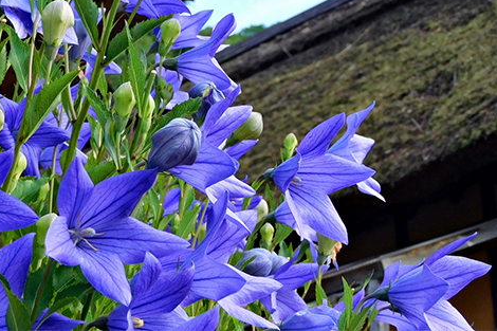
is the purple balloon flower at x=105, y=228 thinner than 9 centimetres across
(Y/N)

Y

Please estimate the real-world length of the flower petal at x=134, y=240, taking its longest visible dimension.

4.1 centimetres

Looking at the flower petal at x=134, y=240, how wide is it?

1.8 centimetres

What is the depth value of the purple balloon flower at x=105, y=228?

46.4 centimetres

how far the purple balloon flower at x=105, y=228 from the flower petal at x=134, y=240

1.5 centimetres

